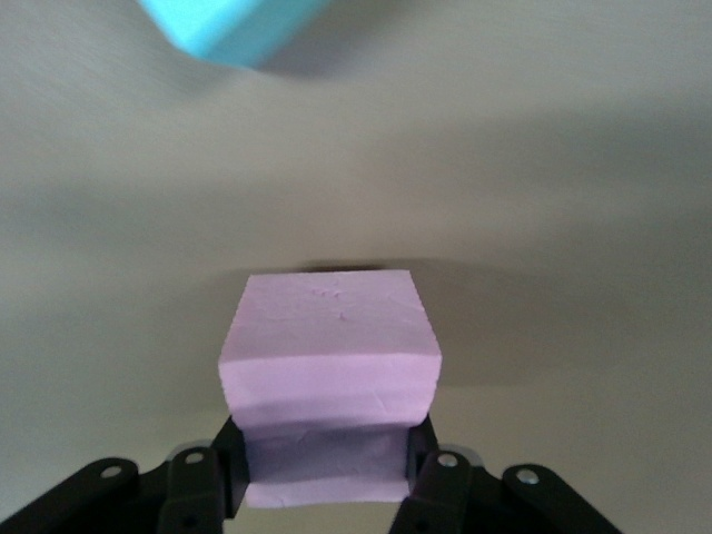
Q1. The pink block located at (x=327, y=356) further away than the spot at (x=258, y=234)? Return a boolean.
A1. false

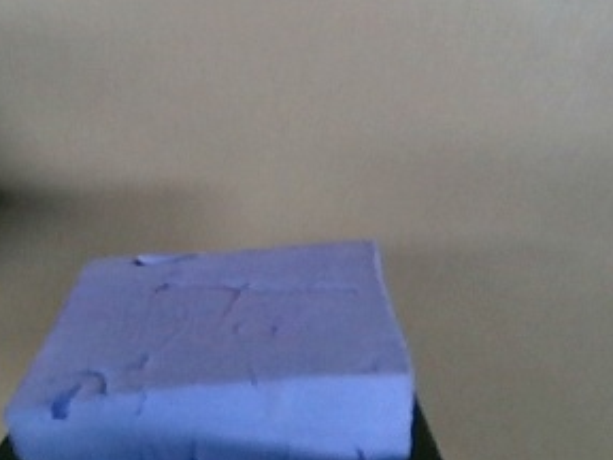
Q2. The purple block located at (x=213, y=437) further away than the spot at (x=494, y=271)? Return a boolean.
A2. false

